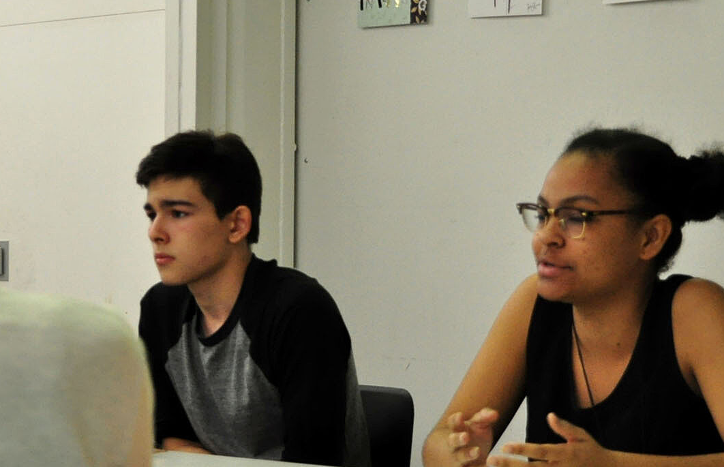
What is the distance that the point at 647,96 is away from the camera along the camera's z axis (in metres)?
3.13

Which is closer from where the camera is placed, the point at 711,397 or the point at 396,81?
the point at 711,397

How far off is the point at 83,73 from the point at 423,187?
111 cm

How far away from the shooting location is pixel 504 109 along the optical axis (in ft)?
10.9

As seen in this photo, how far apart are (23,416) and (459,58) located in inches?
104

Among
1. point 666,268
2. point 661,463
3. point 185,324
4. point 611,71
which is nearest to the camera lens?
point 661,463

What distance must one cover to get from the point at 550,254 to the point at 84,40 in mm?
2092

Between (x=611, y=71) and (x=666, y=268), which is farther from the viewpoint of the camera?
(x=611, y=71)

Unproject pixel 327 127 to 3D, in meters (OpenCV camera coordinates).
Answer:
(-0.10, -0.30, 3.64)

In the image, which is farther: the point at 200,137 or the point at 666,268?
the point at 200,137

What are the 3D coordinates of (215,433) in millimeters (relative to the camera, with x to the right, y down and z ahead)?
(-296, 404, 2558)

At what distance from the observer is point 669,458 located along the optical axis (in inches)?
68.3

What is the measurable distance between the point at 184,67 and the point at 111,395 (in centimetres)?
270

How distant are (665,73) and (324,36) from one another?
3.30ft

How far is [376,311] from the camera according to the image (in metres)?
3.51

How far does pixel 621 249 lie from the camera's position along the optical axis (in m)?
2.16

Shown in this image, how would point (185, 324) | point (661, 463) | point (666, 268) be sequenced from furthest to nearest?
point (185, 324)
point (666, 268)
point (661, 463)

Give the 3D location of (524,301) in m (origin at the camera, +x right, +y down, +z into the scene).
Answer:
(0.29, 0.12, 2.26)

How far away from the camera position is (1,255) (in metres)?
3.98

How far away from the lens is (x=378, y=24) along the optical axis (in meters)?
3.52

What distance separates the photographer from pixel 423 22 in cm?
345

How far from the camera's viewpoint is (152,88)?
12.0 ft

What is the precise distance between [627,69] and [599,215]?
42.8 inches
